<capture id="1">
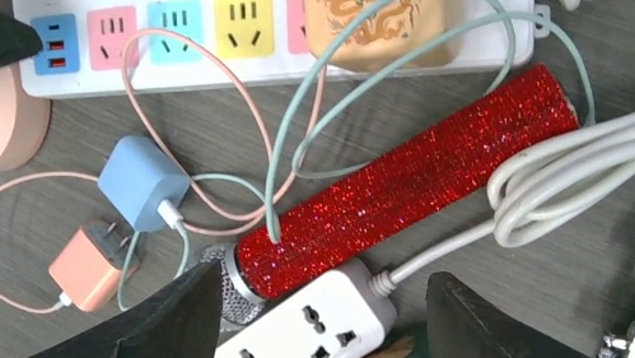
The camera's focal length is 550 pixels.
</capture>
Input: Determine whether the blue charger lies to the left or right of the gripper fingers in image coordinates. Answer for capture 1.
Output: Left.
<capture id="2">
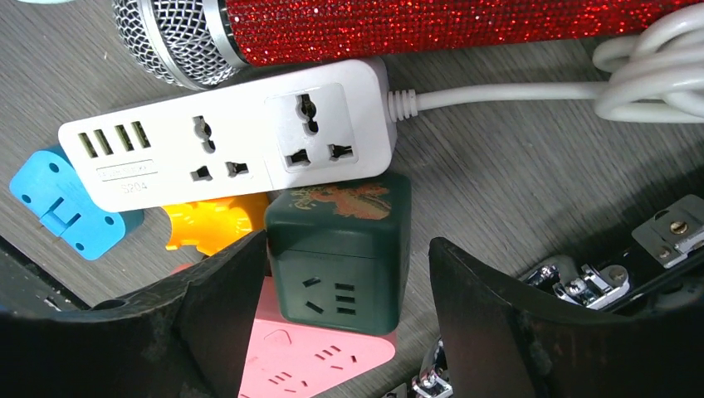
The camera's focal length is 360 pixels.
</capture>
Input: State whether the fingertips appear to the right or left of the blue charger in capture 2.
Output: Right.
